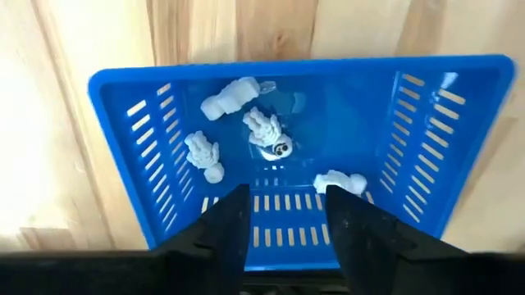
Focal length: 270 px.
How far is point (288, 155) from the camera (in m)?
0.173
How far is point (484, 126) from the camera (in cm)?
10.3
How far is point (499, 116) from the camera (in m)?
0.164
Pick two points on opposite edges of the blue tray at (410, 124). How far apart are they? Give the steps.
Physical size: about 15.1 cm
Edges: (119, 171), (476, 159)
Apparent size = sqrt((476 - 119)^2 + (171 - 159)^2) = 357 px
